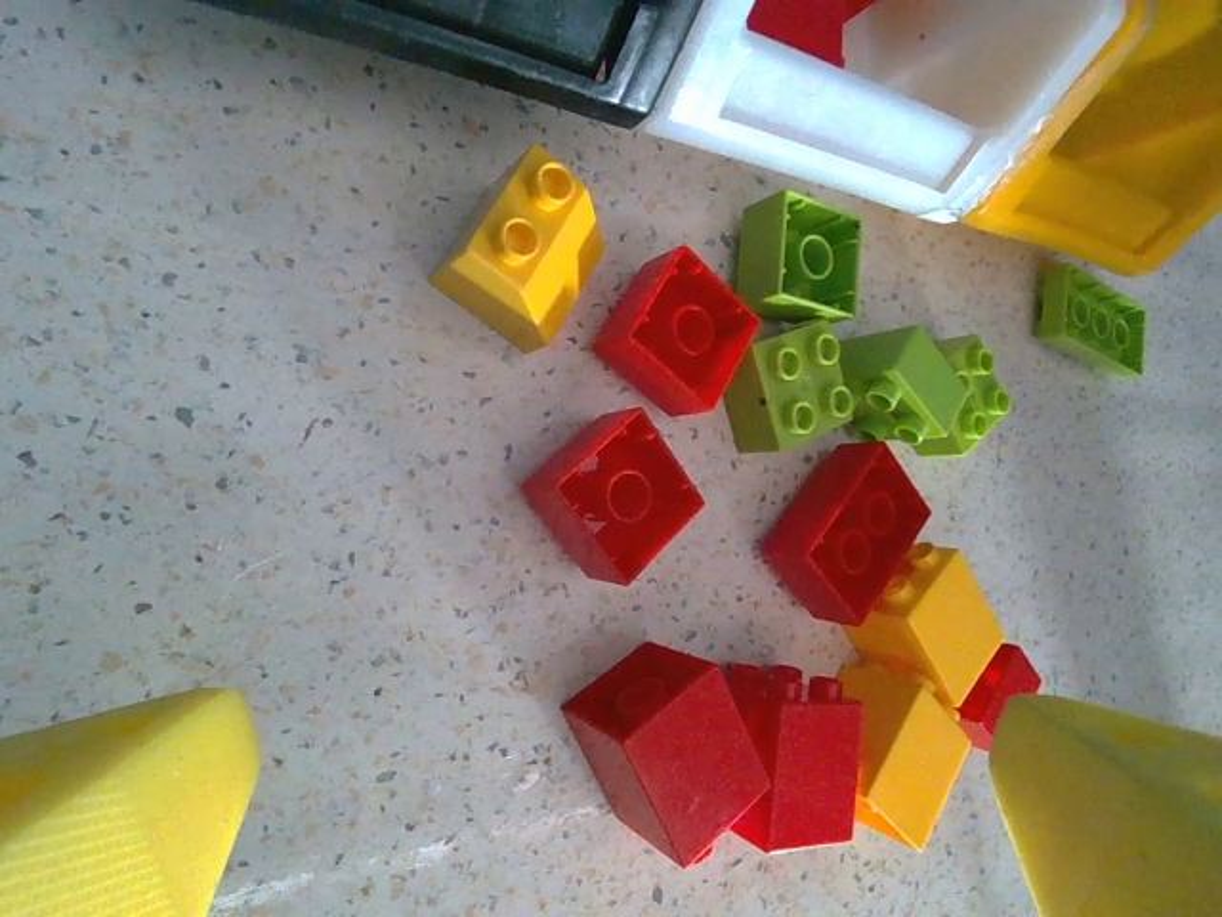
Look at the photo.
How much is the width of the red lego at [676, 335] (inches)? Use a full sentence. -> The real-world width of the red lego at [676, 335] is close to 1.4 in.
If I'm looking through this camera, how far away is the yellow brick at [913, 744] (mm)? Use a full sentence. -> The yellow brick at [913, 744] lies at roughly 218 mm from the camera.
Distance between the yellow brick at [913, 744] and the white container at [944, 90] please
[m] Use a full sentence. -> Taking depth into account, the yellow brick at [913, 744] and the white container at [944, 90] are 0.204 m apart.
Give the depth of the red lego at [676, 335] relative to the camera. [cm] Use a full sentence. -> The estimated depth of the red lego at [676, 335] from the camera is 19.1 cm.
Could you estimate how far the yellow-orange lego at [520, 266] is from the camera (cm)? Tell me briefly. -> The yellow-orange lego at [520, 266] sits 16.3 cm from the camera.
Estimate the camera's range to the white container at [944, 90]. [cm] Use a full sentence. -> The estimated depth of the white container at [944, 90] from the camera is 23.6 cm.
